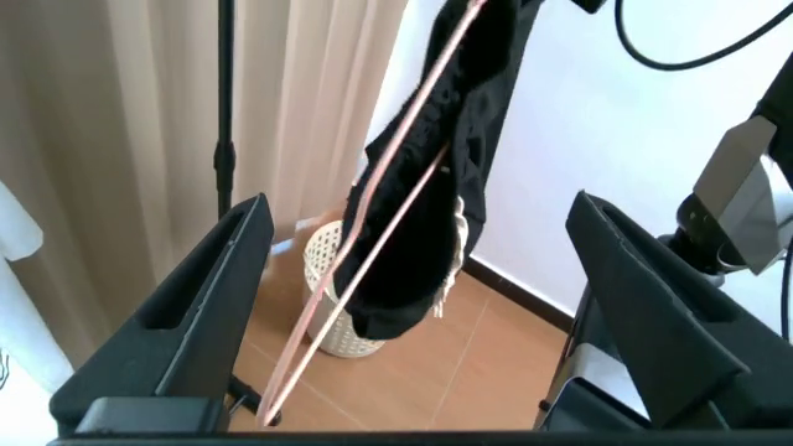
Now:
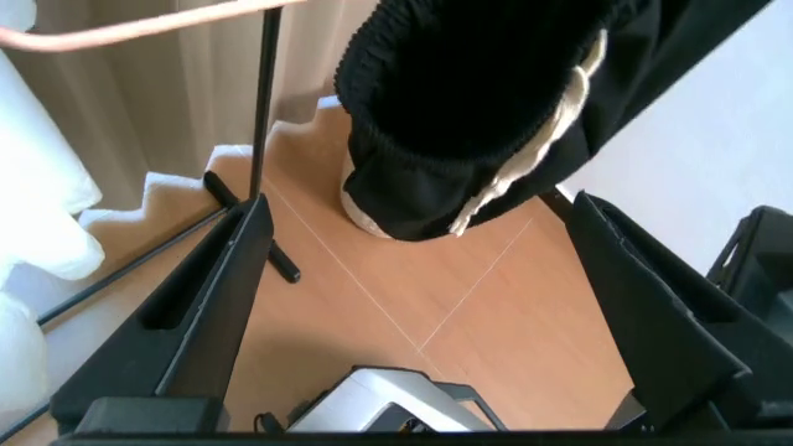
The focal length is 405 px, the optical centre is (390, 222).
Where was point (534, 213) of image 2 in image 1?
[486, 299]
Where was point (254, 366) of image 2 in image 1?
out of view
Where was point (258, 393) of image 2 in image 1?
out of view
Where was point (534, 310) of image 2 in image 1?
[511, 392]
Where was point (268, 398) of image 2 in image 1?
out of view
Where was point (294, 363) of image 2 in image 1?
out of view
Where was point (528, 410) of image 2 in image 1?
out of view
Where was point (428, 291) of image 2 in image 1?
[407, 400]
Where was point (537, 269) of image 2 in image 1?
[503, 352]
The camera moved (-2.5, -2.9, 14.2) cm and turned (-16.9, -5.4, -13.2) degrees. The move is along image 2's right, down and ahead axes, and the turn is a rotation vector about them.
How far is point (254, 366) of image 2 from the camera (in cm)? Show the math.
In image 1: out of view, so can't triangulate
Estimated depth ≈ 104.4 cm
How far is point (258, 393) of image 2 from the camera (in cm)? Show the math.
In image 1: out of view, so can't triangulate
Estimated depth ≈ 101.5 cm
